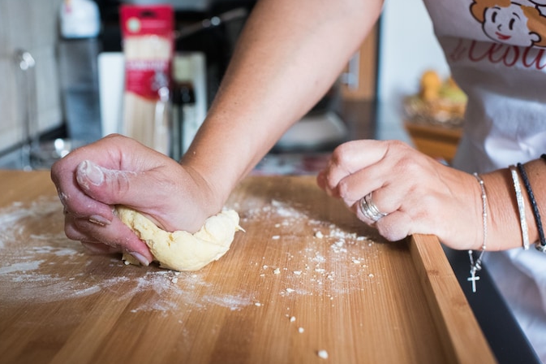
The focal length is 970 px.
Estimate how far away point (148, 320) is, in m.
0.91
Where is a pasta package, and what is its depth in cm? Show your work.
Location: (147, 73)
Opposite edges: (147, 5), (148, 146)
Span in pixels = sqrt((148 - 147)**2 + (146 - 5)**2) = 141 px
Physical span ~ 25.0 cm
Distance = focal length * physical span / span in pixels = 970 * 25.0 / 141 = 172.0 cm
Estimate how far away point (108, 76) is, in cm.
183.1
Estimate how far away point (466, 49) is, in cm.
122.1
